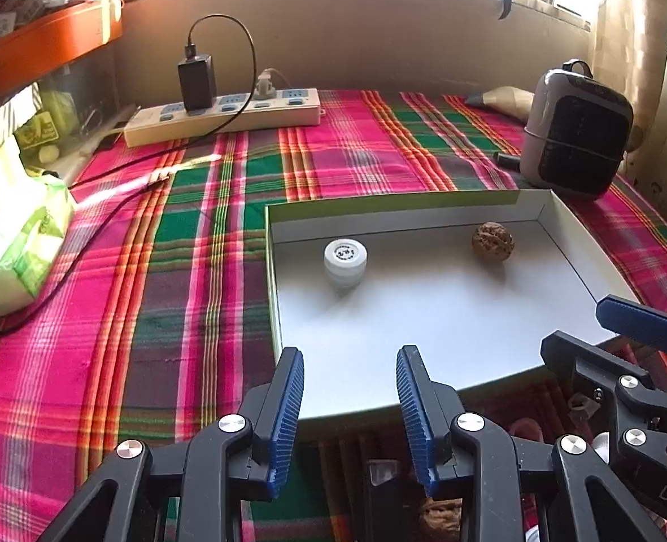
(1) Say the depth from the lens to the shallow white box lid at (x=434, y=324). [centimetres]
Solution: ~20.4 centimetres
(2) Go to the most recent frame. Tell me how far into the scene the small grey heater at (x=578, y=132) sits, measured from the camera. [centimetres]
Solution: ~25.5 centimetres
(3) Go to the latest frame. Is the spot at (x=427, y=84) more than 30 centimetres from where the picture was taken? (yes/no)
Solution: yes
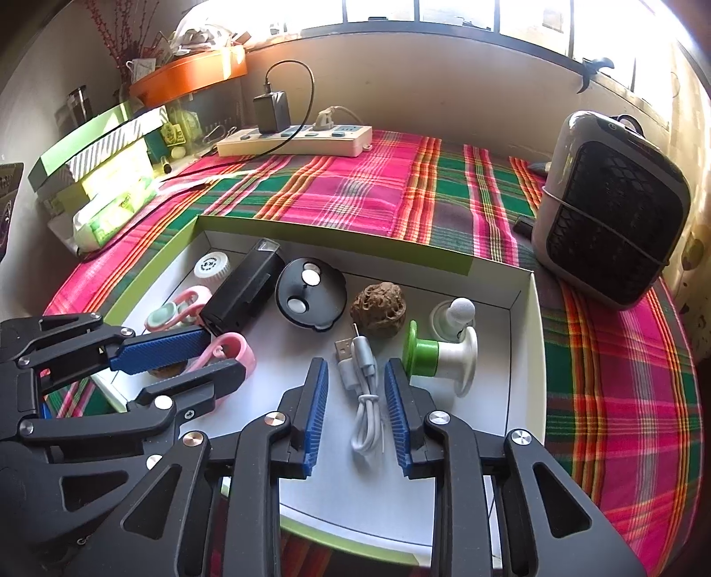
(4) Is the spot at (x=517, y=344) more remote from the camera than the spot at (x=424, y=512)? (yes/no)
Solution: yes
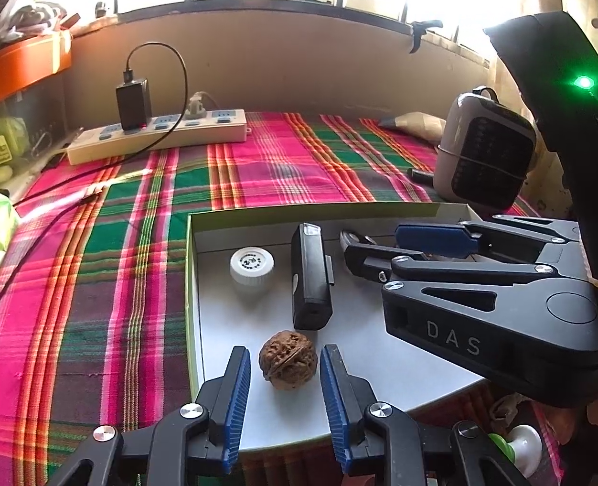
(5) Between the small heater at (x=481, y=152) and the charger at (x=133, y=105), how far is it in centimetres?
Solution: ~41.4 centimetres
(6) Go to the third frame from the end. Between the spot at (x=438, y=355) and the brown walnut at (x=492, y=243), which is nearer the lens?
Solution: the spot at (x=438, y=355)
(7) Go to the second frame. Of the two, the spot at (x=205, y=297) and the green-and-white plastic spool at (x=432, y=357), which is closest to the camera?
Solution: the green-and-white plastic spool at (x=432, y=357)
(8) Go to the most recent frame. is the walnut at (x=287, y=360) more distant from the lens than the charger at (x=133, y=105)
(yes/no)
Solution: no
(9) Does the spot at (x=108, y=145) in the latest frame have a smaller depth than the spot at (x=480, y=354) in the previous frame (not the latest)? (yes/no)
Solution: no
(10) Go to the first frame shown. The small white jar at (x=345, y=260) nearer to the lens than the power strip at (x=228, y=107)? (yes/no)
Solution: yes
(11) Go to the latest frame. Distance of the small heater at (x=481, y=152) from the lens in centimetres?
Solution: ~26.0 centimetres
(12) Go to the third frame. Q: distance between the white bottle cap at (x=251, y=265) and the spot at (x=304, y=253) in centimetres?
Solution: ~3.2 centimetres
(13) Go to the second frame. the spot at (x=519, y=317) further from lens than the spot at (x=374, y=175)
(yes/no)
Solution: no
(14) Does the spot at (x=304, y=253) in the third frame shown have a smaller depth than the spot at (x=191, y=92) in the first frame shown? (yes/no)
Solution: yes
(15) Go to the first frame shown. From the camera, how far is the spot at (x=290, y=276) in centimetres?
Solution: ~22.7 centimetres
